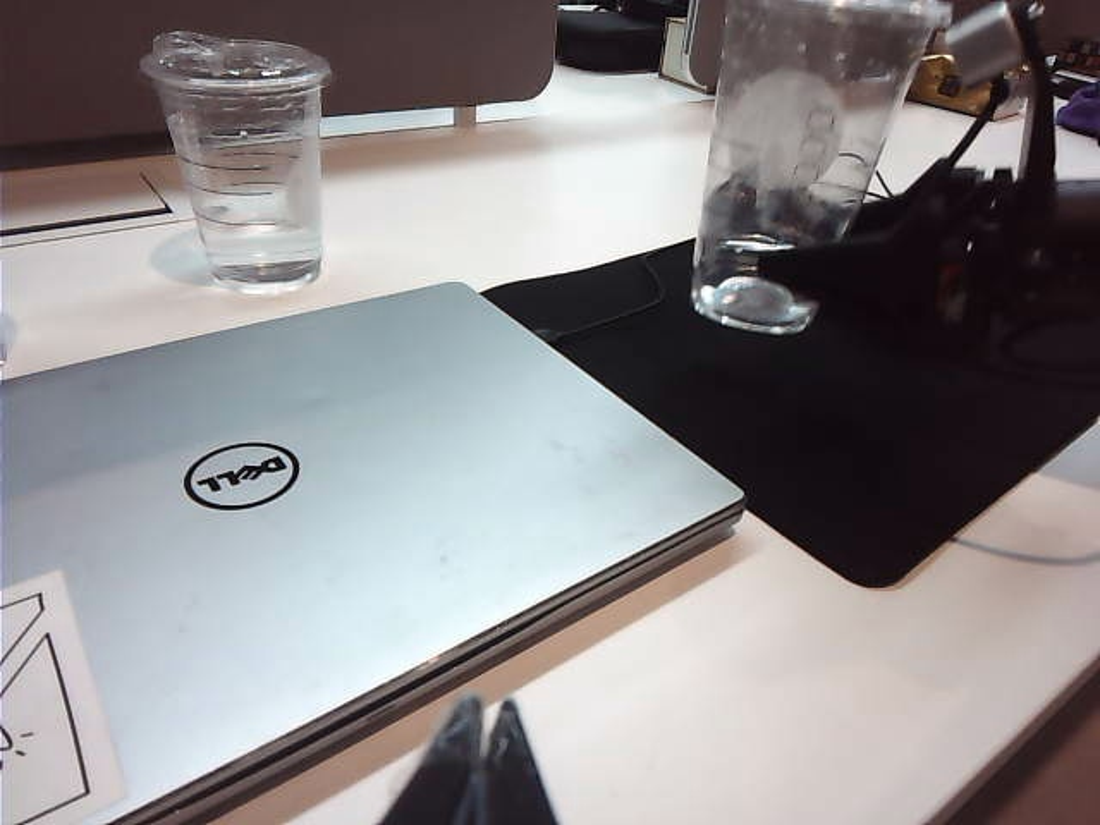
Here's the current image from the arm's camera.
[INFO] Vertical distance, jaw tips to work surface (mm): 132
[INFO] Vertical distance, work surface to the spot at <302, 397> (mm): 20
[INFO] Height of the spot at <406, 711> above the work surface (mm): 0
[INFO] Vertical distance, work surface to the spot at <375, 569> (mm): 20
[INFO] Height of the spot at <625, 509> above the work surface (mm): 20
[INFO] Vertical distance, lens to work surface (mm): 217
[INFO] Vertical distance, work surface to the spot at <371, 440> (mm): 20
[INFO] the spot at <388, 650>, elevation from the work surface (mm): 19
